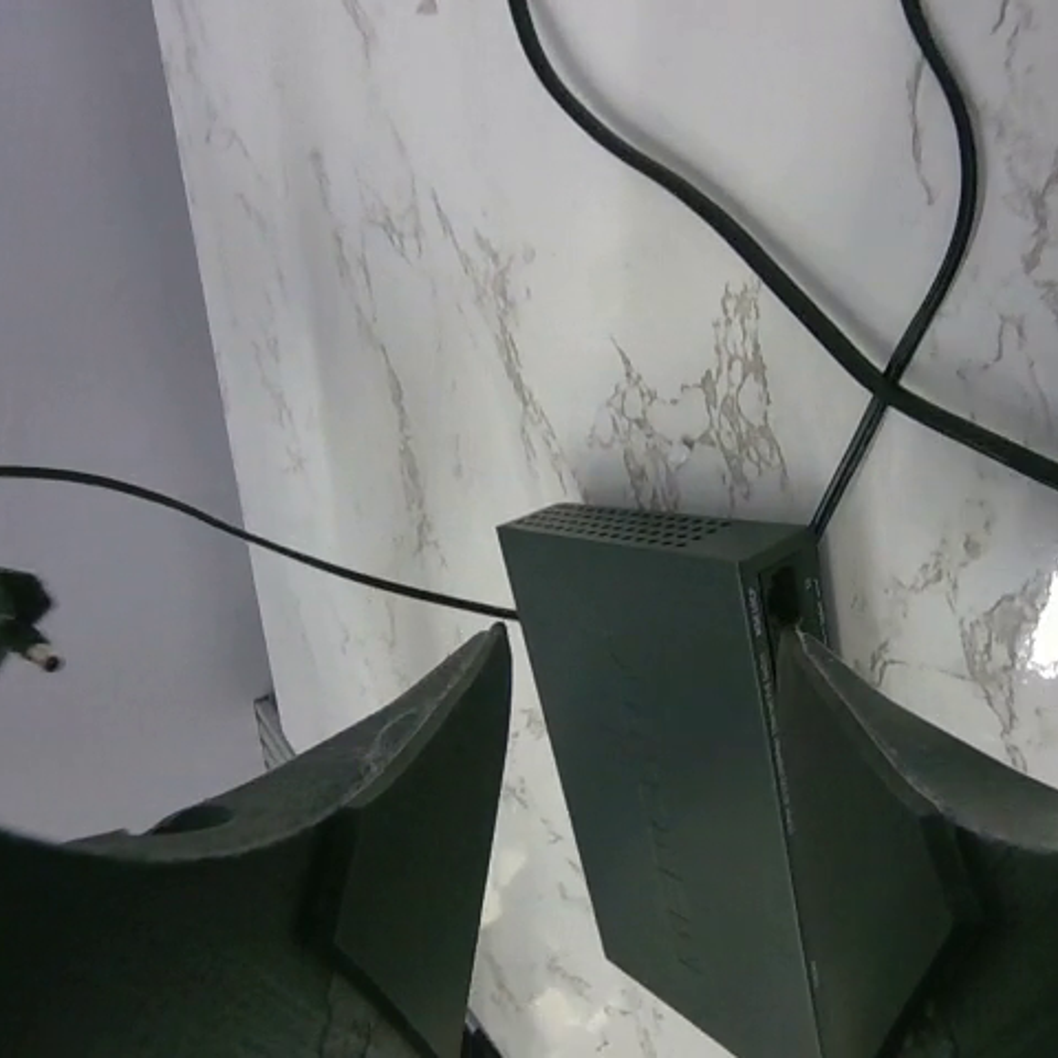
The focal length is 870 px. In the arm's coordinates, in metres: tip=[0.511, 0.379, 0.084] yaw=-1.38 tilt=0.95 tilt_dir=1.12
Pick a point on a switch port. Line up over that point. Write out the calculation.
Switch port: at (785, 594)
Spot straight below the gripper: (868, 551)
Offset right in the picture ≈ -0.011 m
Offset up in the picture ≈ -0.009 m
Picture right, in the arm's axes = (cos(yaw), sin(yaw)) = (cos(-1.38), sin(-1.38)) = (0.190, -0.982)
Picture up, in the arm's axes = (-sin(yaw), cos(yaw)) = (0.982, 0.190)
Move = offset right × picture right + offset up × picture up = -0.011 × (0.190, -0.982) + (-0.009) × (0.982, 0.190) = (-0.011, 0.009) m
Target = tip + move = (0.511, 0.379) + (-0.011, 0.009) = (0.500, 0.388) m
Distance to move = √((-0.011)² + 0.009²) = 0.014 m
Already lined up (within 0.02 m)? 0.014 < 0.02, so yes
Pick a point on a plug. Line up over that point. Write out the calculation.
Plug: at (34, 653)
Spot straight below the gripper: (868, 551)
Offset right in the picture ≈ -0.189 m
Offset up in the picture ≈ -0.050 m
Picture right, in the arm's axes = (cos(yaw), sin(yaw)) = (cos(-1.38), sin(-1.38)) = (0.190, -0.982)
Picture up, in the arm's axes = (-sin(yaw), cos(yaw)) = (0.982, 0.190)
Move = offset right × picture right + offset up × picture up = -0.189 × (0.190, -0.982) + (-0.050) × (0.982, 0.190) = (-0.085, 0.176) m
Target = tip + move = (0.511, 0.379) + (-0.085, 0.176) = (0.426, 0.555) m
Distance to move = √((-0.085)² + 0.176²) = 0.195 m
Already lined up (within 0.02 m)? 0.195 ≥ 0.02, so no
